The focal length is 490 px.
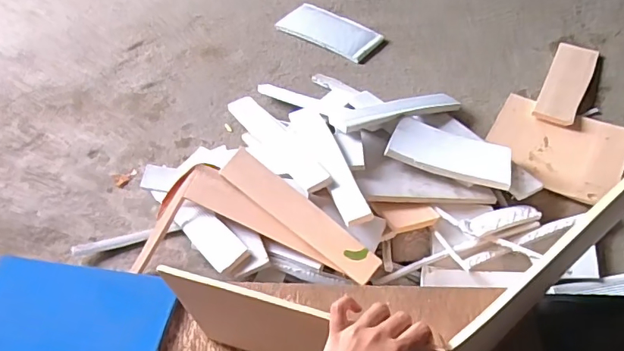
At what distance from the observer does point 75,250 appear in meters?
0.800

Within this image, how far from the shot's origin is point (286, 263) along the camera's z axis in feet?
2.401

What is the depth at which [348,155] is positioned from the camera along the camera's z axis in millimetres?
783

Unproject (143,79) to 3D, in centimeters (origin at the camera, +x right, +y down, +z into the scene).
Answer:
(-38.1, -21.6, 109.9)

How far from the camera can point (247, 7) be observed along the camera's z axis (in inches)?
49.34

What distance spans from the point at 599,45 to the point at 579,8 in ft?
0.428

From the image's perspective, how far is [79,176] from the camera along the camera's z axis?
3.019 ft

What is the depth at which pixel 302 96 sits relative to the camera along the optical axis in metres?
0.992

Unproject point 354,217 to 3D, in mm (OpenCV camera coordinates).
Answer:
(60, 59, 687)

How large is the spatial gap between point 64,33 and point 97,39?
0.336ft

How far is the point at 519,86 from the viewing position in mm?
1008

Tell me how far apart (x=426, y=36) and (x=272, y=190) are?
62.2cm

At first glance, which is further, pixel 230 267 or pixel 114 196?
pixel 114 196

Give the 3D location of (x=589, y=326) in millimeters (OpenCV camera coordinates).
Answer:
(362, 197, 633)

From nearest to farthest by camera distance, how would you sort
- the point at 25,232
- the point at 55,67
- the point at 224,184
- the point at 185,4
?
the point at 224,184
the point at 25,232
the point at 55,67
the point at 185,4

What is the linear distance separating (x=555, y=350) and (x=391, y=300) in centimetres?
20.9

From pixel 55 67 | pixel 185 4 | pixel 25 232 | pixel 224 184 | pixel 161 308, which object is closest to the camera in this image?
pixel 161 308

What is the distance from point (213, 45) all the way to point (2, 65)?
0.505 meters

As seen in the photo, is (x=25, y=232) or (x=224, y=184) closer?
(x=224, y=184)

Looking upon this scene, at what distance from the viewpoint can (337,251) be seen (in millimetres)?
692

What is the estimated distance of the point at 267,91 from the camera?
1016mm

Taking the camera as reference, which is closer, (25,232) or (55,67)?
(25,232)

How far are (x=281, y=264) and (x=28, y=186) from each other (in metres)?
0.527
